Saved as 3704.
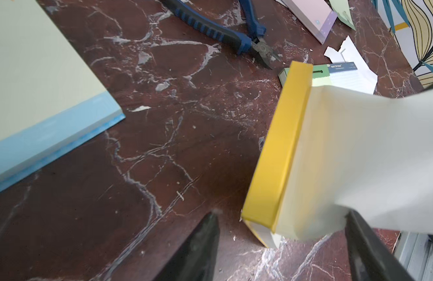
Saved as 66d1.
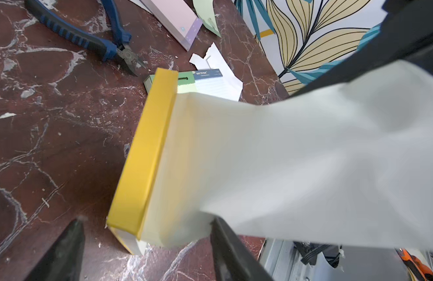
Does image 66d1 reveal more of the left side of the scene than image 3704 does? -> No.
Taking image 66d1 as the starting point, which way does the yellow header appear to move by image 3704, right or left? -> Right.
